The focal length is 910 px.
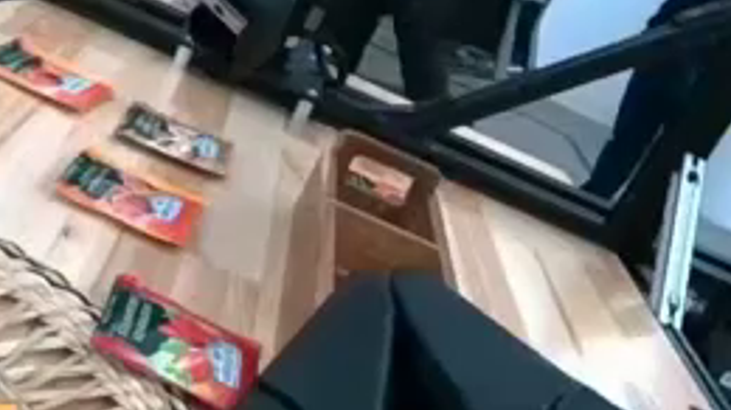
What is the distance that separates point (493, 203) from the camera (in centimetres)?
78.7

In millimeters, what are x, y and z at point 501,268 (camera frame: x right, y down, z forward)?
(96, 44, 663)

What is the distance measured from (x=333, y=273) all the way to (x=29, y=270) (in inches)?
5.92

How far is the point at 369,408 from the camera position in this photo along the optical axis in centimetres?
7.1

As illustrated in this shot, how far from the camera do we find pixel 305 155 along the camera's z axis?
2.228 feet

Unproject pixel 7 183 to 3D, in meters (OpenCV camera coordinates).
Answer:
(-0.182, -0.011, 0.451)

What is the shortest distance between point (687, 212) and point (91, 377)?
0.565m

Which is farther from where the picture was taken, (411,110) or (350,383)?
(411,110)

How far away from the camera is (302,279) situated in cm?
45.3

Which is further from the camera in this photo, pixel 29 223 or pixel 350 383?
pixel 29 223

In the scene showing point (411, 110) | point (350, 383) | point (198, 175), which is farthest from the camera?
point (411, 110)

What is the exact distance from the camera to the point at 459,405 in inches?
2.91

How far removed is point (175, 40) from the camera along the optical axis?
740 millimetres

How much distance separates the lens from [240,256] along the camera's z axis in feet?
1.639

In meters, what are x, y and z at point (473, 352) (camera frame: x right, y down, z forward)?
(0.009, 0.013, 0.082)

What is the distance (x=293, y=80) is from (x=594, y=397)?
0.690 metres

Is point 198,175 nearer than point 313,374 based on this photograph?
No

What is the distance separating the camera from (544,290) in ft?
2.193

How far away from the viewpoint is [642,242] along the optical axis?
2.680 feet

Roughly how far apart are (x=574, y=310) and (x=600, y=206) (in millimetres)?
198

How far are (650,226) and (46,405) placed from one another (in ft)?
2.001

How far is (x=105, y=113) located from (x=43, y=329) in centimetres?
24.7

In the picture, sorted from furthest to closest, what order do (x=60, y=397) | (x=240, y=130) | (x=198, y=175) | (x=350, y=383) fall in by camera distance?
(x=240, y=130), (x=198, y=175), (x=60, y=397), (x=350, y=383)
